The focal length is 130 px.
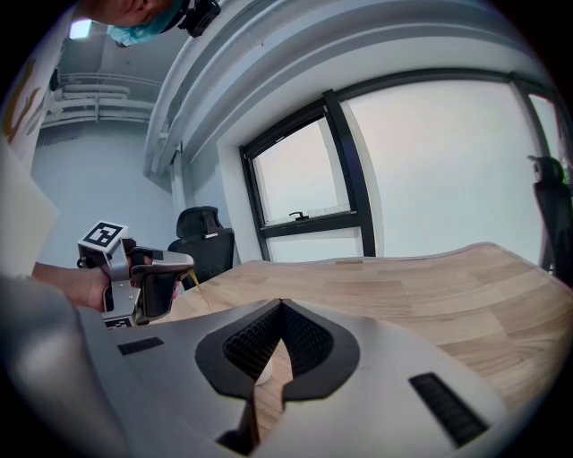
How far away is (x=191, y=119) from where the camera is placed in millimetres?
765

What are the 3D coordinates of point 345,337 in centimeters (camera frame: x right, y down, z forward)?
(3.0, 5.5, 5.5)

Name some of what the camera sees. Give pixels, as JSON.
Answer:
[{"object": "spoon", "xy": [203, 296]}]

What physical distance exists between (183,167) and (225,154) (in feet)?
2.510

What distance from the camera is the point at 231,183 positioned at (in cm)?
107.3

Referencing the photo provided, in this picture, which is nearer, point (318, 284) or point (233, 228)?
point (318, 284)

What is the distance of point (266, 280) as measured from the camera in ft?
1.863

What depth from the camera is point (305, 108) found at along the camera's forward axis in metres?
0.792

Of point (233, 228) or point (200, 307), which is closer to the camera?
point (200, 307)

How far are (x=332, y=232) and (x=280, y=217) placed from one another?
468mm

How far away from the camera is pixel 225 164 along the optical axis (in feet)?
3.404

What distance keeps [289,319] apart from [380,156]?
979 millimetres

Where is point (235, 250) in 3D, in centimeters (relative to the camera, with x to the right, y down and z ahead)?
(-41.1, 16.6, 104.8)

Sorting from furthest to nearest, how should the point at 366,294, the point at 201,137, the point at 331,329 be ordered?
1. the point at 201,137
2. the point at 366,294
3. the point at 331,329

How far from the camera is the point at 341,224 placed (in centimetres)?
85.4

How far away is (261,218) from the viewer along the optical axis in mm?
1223

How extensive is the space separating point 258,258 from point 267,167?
82.5cm

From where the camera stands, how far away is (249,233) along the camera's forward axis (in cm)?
116.7
